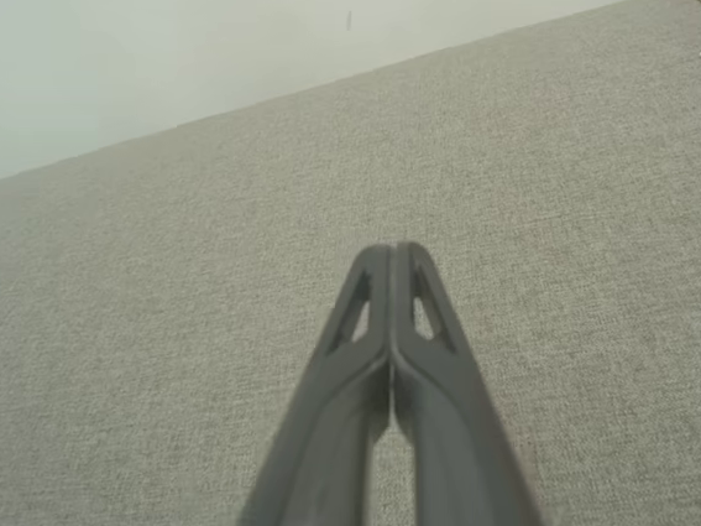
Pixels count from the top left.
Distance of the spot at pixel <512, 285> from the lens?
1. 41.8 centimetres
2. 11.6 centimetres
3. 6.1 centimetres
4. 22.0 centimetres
4
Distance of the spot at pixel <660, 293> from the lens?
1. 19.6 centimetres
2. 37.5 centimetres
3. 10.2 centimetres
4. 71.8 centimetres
1
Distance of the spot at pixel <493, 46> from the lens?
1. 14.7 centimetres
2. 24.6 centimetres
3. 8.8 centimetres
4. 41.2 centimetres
4
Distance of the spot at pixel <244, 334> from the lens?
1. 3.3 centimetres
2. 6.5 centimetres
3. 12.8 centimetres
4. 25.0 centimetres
4
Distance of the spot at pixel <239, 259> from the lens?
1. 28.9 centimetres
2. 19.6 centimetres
1
